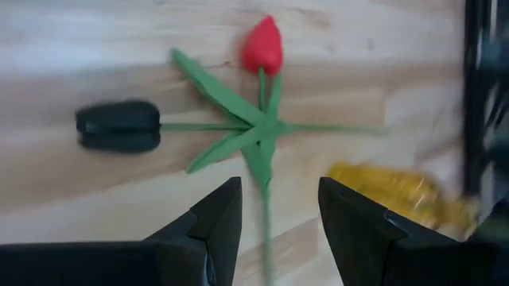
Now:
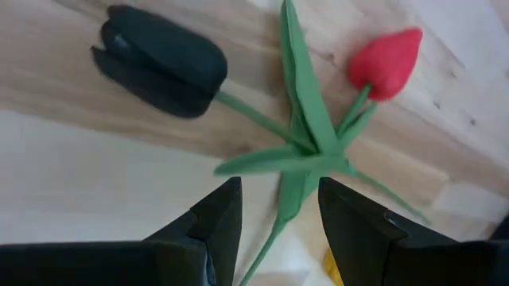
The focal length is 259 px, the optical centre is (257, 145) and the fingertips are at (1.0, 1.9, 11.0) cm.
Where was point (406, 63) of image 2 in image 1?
[274, 42]
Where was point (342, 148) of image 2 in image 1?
[274, 116]
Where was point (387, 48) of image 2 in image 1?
[257, 39]
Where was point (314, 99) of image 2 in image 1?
[230, 97]
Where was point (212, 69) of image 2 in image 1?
[149, 114]
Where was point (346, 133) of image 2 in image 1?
[269, 105]
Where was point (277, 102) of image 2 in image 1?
[209, 110]
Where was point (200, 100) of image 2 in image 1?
[149, 133]
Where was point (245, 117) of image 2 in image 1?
[190, 131]
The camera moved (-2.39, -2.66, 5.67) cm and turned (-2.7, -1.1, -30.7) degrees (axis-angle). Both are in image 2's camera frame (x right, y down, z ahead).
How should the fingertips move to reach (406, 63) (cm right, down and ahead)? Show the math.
In image 1: (274, 42)
Lens distortion: small
Corrected for the turn = (274, 42) rotated by (2.7, 1.1, 30.7) degrees = (334, 53)
Shift in x = 334 − 406 = -72 px
Pixels from centre = 334 − 257 = 77 px
Depth = (focal length × move right − pixels from centre × move ahead) ÷ shift = (259 × (-2.39) − 77 × 5.67) ÷ (-72) = (-619.01 − 436.59) ÷ (-72) = -1055.6 ÷ (-72) = 14.7 cm
Right of the camera ≈ 8.6 cm
Down from the camera ≈ -4.8 cm
From the fingertips = (right, down, depth) − fingertips = (8.6, -4.8, 14.7) − (1.0, 1.9, 11.0) = (7.6, -6.7, 3.7) cm
Between the fingers? no
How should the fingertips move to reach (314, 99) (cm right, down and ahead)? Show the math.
In image 1: (230, 97)
Lens distortion: small
Corrected for the turn = (230, 97) rotated by (2.7, 1.1, 30.7) degrees = (266, 79)
Shift in x = 266 − 314 = -48 px
Pixels from centre = 266 − 257 = 9 px
Depth = (focal length × move right − pixels from centre × move ahead) ÷ shift = (259 × (-2.39) − 9 × 5.67) ÷ (-48) = (-619.01 − 51.03) ÷ (-48) = -670.04 ÷ (-48) = 14.0 cm
Right of the camera = (x − centre x) × depth ÷ focal length = (314 − 257) × 14.0 ÷ 259 = 3.1 cm
Down from the camera = (y − centre y) × depth ÷ focal length = (99 − 145) × 14.0 ÷ 259 = -2.5 cm
From the fingertips = (right, down, depth) − fingertips = (3.1, -2.5, 14.0) − (1.0, 1.9, 11.0) = (2.1, -4.4, 3.0) cm
Between the fingers? no
